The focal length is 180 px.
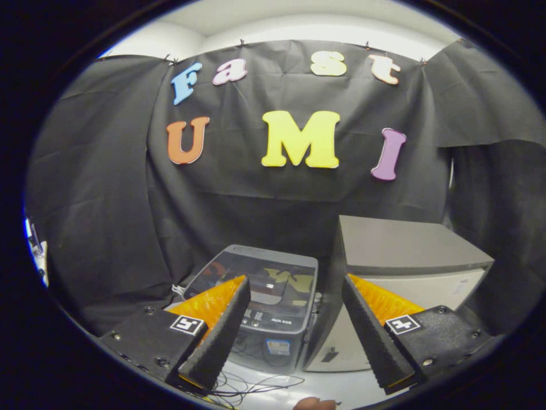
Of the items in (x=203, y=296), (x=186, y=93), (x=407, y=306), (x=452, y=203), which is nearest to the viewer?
(x=407, y=306)

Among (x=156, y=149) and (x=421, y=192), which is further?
(x=156, y=149)

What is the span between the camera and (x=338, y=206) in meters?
0.382

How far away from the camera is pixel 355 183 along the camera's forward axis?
35.9 centimetres

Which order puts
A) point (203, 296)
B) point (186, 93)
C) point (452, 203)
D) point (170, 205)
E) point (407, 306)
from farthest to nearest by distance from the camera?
point (170, 205) > point (186, 93) > point (452, 203) > point (203, 296) > point (407, 306)

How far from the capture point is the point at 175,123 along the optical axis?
432 millimetres

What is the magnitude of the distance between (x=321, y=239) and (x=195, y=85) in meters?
0.600

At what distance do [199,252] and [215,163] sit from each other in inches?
12.56

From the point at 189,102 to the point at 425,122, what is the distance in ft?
2.007

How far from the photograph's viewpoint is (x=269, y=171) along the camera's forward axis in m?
0.400

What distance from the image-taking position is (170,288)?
2.000 ft

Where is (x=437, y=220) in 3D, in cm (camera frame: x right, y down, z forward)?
(41.3, 4.6, 32.2)

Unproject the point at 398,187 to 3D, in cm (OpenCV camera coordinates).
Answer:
(27.5, -4.6, 33.5)

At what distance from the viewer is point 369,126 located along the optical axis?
1.038ft

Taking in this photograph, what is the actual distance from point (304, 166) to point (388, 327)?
0.361m

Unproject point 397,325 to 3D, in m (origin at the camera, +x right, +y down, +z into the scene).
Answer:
(0.056, 0.067, 0.052)

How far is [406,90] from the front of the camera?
253 mm

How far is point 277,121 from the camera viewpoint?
0.357 meters

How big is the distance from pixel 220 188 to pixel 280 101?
0.910 feet

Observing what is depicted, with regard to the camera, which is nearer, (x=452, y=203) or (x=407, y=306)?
(x=407, y=306)

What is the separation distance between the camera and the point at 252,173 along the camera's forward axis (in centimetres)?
41.2

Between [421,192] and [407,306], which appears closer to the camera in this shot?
[407,306]

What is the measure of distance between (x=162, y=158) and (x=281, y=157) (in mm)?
382
